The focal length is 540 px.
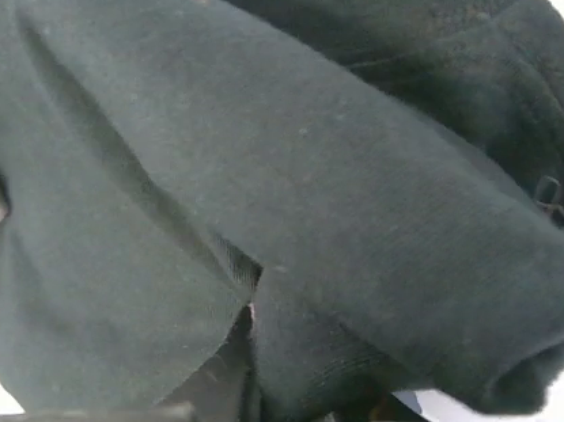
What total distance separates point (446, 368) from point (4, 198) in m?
0.197

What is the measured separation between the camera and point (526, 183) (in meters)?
0.096

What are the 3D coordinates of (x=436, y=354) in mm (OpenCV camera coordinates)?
(26, 24, 86)

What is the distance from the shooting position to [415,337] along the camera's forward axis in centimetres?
8.7

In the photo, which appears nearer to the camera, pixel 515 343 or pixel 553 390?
pixel 515 343

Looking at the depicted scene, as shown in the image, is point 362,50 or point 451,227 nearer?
point 451,227

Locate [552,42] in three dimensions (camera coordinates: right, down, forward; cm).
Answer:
(4.5, -2.8, 8.9)

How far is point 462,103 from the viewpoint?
98 mm

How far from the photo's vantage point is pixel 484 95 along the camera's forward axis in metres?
0.096

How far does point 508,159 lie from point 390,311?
0.118 ft

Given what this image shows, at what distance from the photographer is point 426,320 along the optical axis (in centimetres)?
8.6

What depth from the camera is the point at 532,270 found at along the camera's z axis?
0.082 meters

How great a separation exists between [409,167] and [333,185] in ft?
0.043

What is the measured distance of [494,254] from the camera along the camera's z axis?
0.084 metres

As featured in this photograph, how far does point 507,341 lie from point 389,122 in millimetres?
42

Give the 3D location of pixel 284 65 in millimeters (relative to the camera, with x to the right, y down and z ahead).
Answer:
(1, -27, 101)

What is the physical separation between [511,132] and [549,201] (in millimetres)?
14

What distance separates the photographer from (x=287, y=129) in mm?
98

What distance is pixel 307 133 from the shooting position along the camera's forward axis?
0.096m

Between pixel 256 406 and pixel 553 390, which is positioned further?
pixel 553 390
